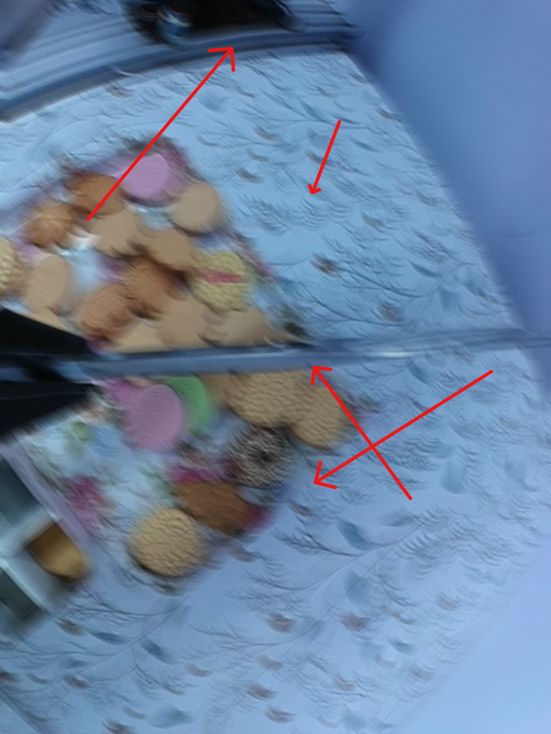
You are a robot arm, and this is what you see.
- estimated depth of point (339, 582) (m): 0.298
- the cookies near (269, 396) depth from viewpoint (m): 0.268
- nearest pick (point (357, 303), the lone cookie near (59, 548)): lone cookie near (59, 548)
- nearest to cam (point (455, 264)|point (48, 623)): point (48, 623)
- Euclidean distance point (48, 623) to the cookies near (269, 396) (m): 0.235
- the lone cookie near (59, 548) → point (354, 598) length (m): 0.245
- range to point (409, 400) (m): 0.349
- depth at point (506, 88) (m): 0.329
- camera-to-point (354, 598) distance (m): 0.302
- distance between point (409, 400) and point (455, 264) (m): 0.176
